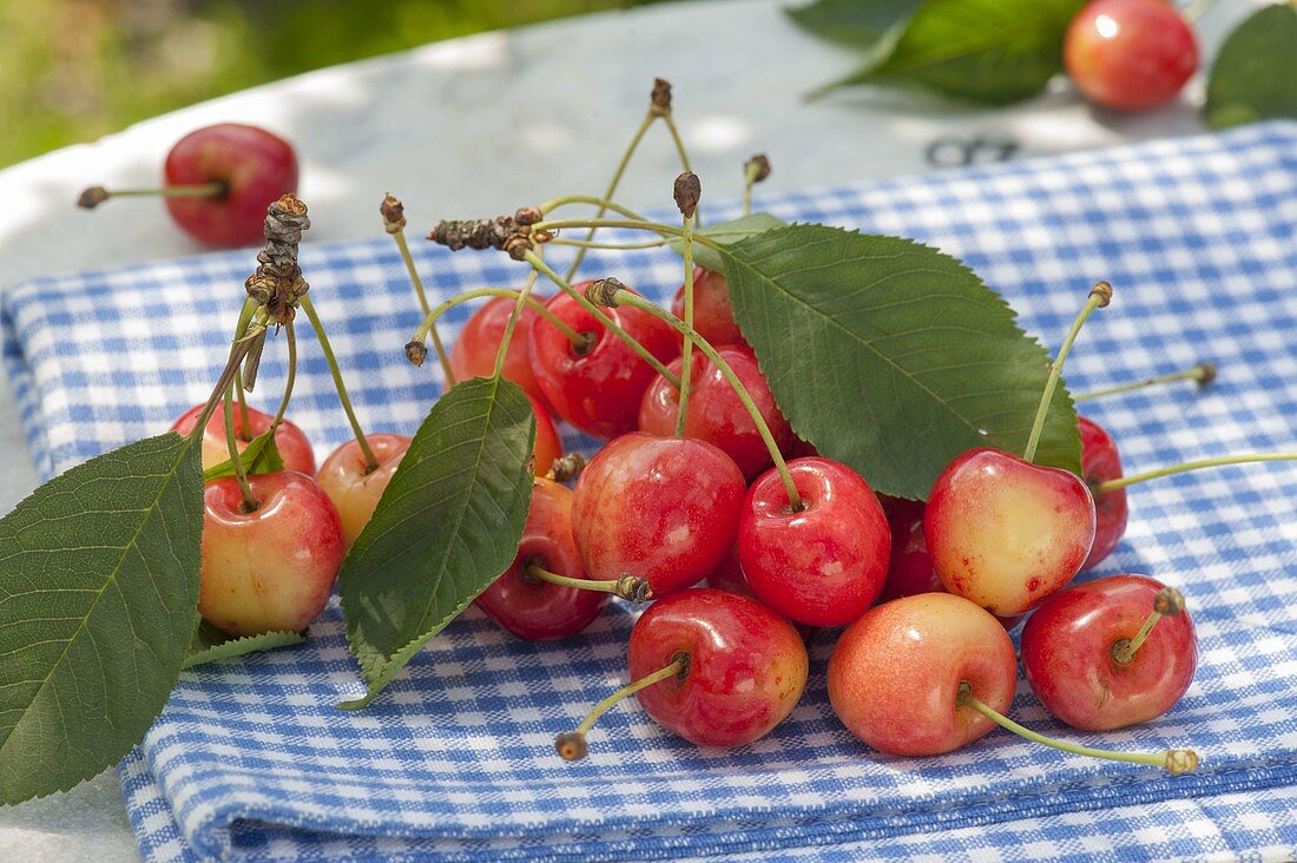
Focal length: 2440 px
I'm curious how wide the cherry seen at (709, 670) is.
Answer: 0.8 in
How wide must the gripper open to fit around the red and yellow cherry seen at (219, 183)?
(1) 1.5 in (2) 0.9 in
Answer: (2) 0.9 in
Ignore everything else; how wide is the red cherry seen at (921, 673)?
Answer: 1.0 in
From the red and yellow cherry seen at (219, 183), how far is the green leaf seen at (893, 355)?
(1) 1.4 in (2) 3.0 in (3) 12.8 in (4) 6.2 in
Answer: (4) 6.2 in
